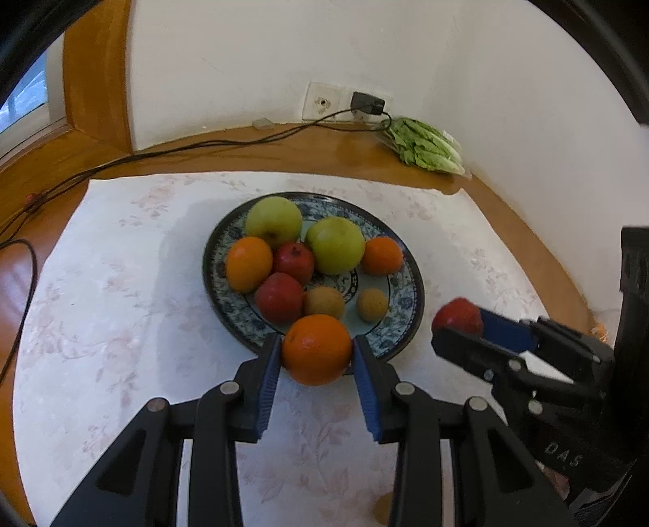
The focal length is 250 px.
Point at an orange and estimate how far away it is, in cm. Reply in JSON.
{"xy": [316, 350], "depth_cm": 10.6}
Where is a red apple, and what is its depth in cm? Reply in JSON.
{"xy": [456, 316], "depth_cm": 12.4}
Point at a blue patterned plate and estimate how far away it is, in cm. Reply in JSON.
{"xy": [410, 283], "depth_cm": 20.4}
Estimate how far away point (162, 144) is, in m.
0.306
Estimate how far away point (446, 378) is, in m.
0.171
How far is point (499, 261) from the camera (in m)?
0.291
